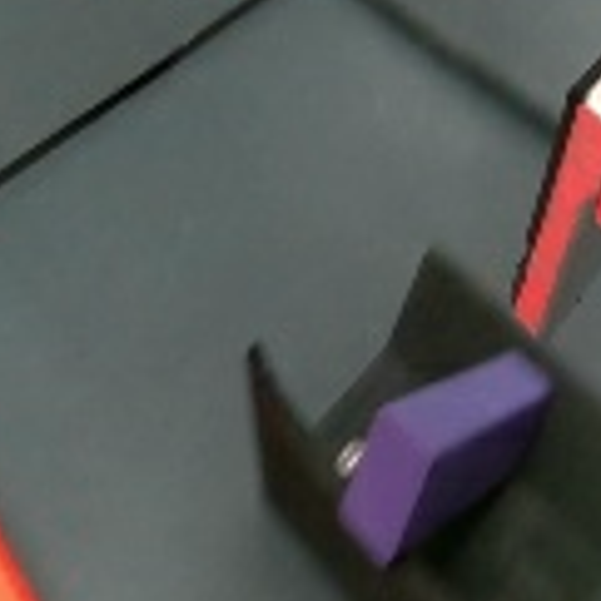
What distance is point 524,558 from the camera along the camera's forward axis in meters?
0.301

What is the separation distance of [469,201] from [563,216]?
0.297 m

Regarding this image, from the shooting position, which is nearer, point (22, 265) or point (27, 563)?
point (27, 563)

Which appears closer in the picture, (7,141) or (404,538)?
(404,538)

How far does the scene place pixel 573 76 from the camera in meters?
0.415

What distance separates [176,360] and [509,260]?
0.546 ft

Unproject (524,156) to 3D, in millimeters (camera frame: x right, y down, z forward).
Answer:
(122, -59, 421)

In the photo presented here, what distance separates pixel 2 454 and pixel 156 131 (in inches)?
6.51

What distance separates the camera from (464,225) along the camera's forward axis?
0.398 metres

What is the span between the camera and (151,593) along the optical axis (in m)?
0.308

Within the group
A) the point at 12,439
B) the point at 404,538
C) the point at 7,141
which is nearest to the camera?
the point at 404,538

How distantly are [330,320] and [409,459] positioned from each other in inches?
5.62

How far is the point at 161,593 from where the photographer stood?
30.8 centimetres

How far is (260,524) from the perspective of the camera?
0.321 m

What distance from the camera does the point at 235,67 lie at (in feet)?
1.539

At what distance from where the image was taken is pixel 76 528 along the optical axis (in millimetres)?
323

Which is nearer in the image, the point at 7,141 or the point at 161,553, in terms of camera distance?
the point at 161,553

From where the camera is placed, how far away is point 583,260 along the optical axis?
0.402 ft

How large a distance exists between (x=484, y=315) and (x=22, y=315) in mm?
219

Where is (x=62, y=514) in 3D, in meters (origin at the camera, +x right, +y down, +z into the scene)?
(-0.099, 0.066, 0.326)

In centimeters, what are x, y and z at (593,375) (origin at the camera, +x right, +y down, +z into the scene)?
(13.2, 2.5, 34.9)

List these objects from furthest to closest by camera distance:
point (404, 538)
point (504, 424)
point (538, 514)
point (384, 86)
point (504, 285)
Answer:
point (384, 86)
point (504, 285)
point (538, 514)
point (504, 424)
point (404, 538)

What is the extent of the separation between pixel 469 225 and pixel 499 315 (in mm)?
83
